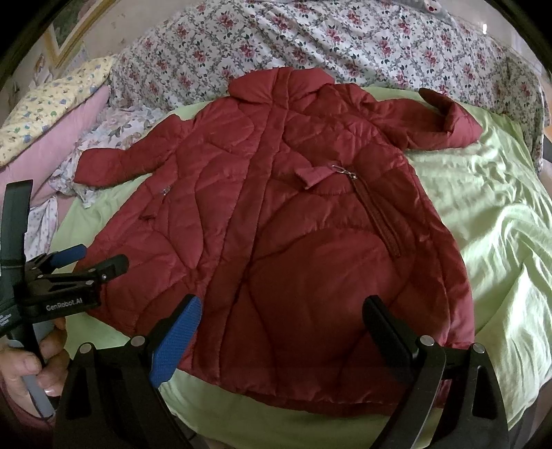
> Of the spot at (x=422, y=219) and the spot at (x=176, y=269), which one is farther from the camera?
spot at (x=176, y=269)
> For the spot at (x=314, y=197) and the spot at (x=296, y=297), how much farther from the camera is the first (mm)? Leave out the unit.
84
> What's the range from the camera to the spot at (x=195, y=314) (mm)? Leave out the unit.
106
> depth from camera for the spot at (x=188, y=198)
(Unit: mm) Leave out the unit.
304
